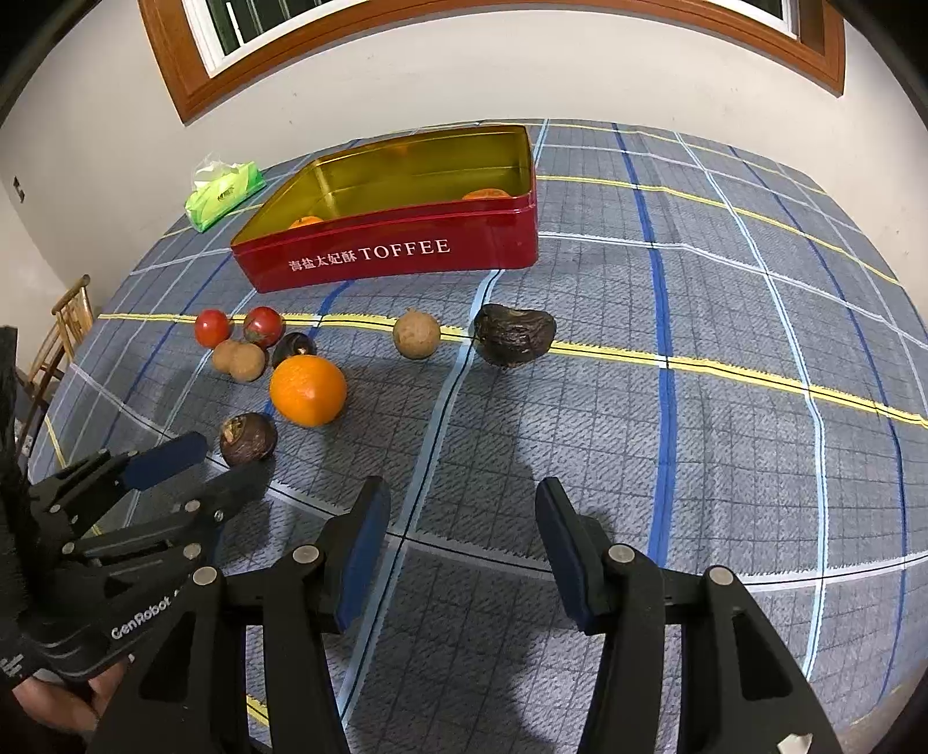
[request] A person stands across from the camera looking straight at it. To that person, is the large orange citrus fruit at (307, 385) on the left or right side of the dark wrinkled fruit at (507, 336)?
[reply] Right
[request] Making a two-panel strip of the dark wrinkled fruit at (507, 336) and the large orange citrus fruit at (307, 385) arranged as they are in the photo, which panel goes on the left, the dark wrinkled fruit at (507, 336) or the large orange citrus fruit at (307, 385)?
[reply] The large orange citrus fruit
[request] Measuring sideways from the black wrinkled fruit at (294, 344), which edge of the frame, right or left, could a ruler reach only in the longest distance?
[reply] Right
